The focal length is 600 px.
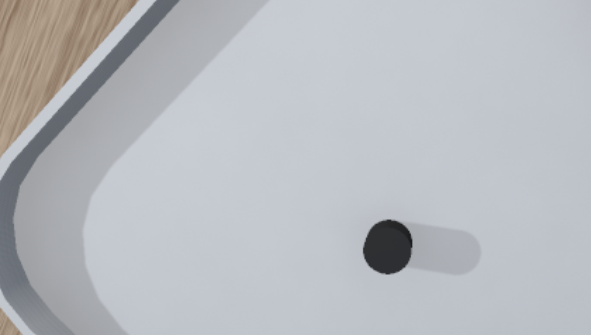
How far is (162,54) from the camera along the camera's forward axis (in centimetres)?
26.5

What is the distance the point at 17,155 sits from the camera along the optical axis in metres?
0.266

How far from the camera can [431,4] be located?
9.40 inches

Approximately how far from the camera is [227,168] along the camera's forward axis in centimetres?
26.6

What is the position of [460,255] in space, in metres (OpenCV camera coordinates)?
(0.071, 0.038, 0.250)

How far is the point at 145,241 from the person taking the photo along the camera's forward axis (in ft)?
0.918

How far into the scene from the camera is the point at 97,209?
28.2cm

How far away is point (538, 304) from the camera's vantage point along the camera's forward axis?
9.68 inches

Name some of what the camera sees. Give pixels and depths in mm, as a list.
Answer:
- tray (438,124): 245 mm
- cap (387,247): 242 mm

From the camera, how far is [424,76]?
24.3 centimetres
